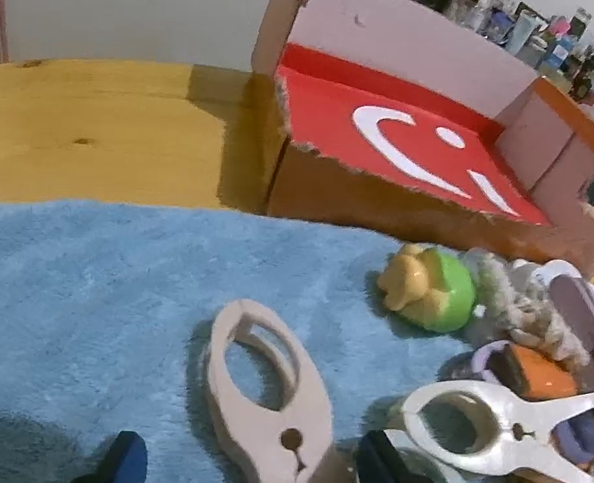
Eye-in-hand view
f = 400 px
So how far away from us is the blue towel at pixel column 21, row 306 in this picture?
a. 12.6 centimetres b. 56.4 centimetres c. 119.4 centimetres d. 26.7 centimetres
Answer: a. 12.6 centimetres
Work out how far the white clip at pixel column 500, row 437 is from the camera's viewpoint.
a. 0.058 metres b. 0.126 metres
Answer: b. 0.126 metres
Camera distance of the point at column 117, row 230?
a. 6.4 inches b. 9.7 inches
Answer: a. 6.4 inches
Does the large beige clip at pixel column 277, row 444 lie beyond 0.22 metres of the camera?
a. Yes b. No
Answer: b. No
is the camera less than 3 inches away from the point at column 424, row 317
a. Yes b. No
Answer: b. No
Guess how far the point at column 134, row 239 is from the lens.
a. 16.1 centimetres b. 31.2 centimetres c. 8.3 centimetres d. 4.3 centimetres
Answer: a. 16.1 centimetres
